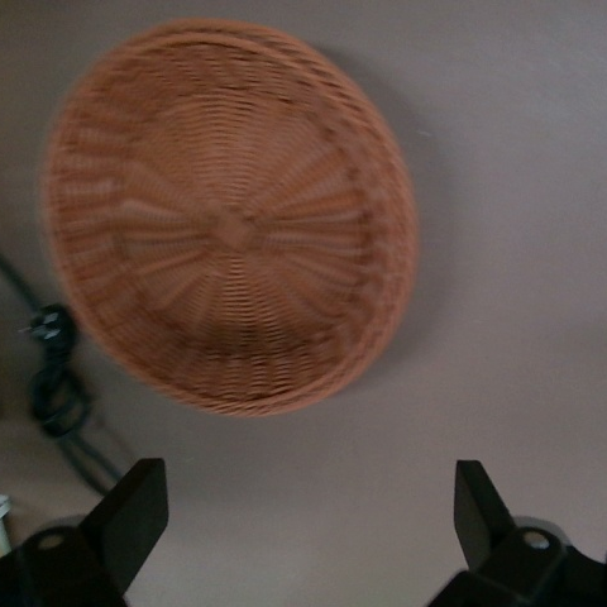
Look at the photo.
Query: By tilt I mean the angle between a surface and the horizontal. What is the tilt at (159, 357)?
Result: 57°
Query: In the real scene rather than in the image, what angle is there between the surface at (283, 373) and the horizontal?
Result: 58°
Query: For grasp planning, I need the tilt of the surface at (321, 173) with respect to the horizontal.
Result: 3°
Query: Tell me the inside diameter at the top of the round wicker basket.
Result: 27 cm
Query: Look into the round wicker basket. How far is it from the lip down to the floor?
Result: 4 cm
